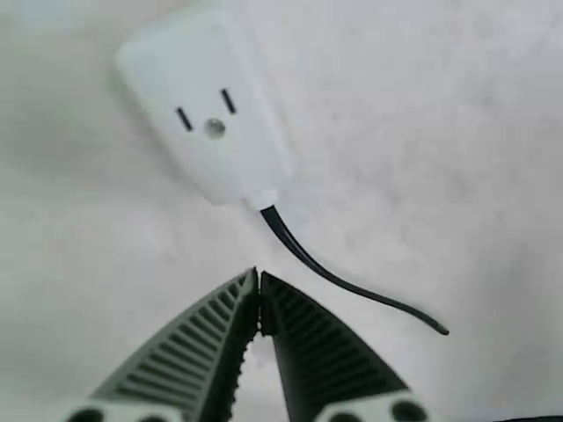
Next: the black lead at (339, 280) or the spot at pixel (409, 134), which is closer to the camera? The spot at pixel (409, 134)
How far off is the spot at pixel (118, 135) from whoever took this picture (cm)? 11.0cm
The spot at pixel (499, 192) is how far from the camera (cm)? 13.4cm
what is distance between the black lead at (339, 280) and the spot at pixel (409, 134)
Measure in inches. 2.7in
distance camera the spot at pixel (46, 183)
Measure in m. 0.120m
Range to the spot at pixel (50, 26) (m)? 0.089m
